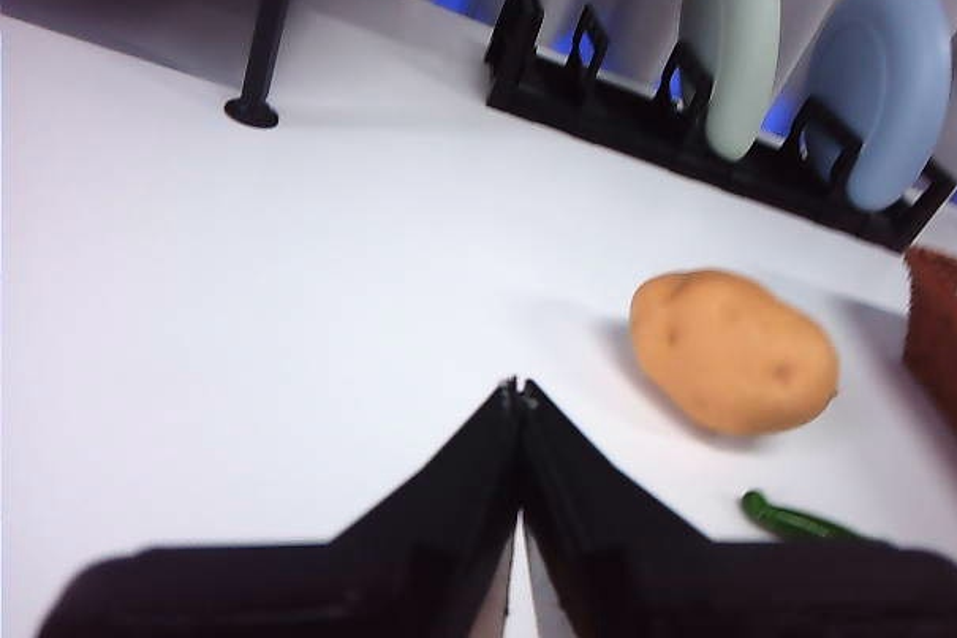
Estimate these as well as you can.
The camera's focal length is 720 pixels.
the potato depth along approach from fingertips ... 5.7 inches
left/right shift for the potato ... 3.5 inches to the right
